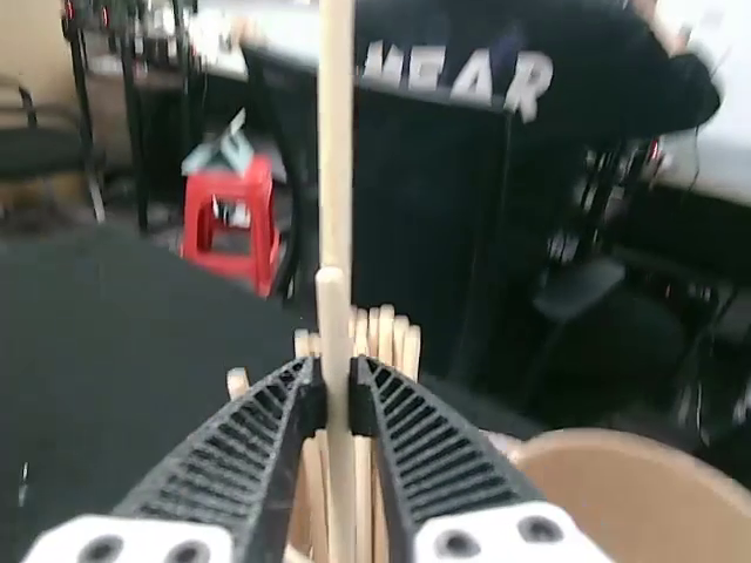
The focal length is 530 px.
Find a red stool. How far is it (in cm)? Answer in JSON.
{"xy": [251, 188], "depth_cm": 128.2}
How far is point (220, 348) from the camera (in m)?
0.438
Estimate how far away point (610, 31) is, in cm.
54.3
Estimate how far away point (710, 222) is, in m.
1.093
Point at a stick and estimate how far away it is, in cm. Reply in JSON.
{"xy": [330, 282], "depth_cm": 12.0}
